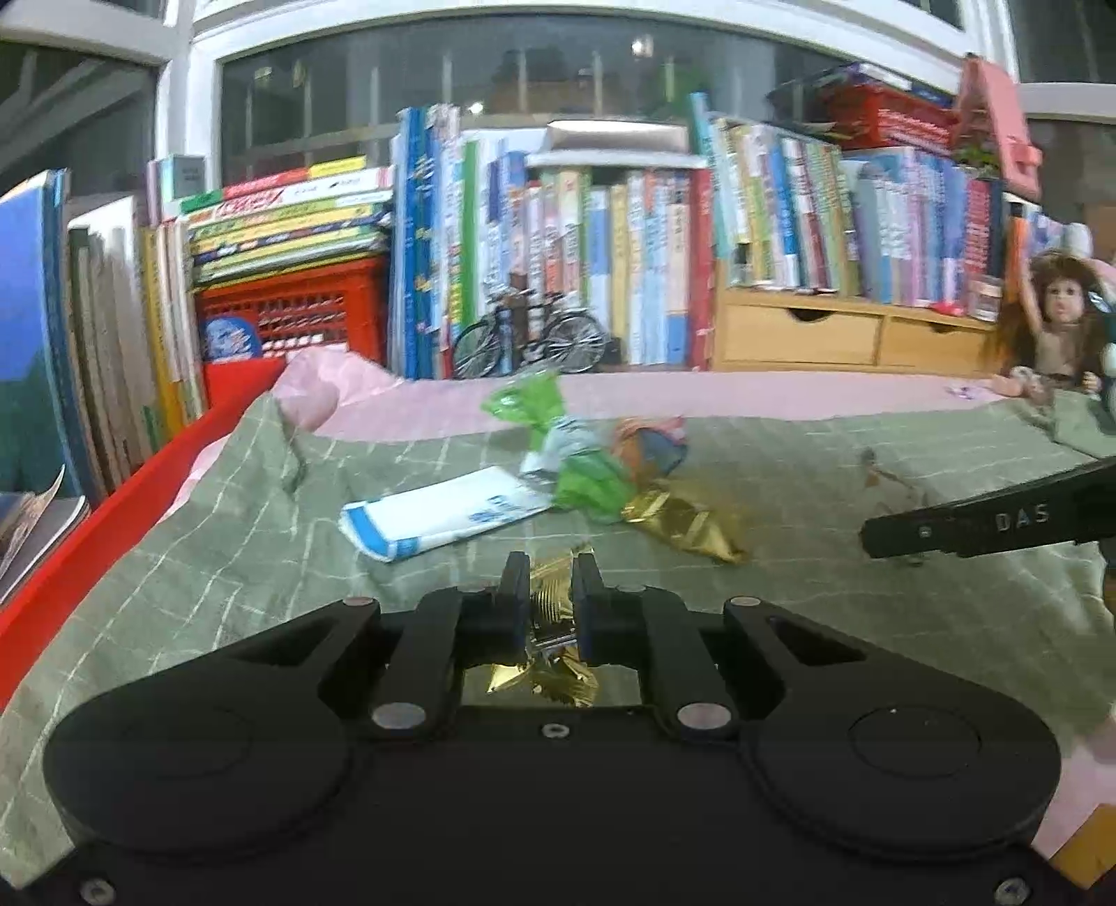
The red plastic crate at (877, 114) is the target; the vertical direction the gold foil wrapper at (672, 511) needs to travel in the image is up.
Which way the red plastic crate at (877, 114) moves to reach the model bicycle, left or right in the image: left.
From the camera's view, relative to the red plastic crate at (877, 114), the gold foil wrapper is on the left.
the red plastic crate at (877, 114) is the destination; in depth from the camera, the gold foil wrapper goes farther
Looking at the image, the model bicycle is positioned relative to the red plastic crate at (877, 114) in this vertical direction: down.
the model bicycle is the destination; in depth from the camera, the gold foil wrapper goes farther
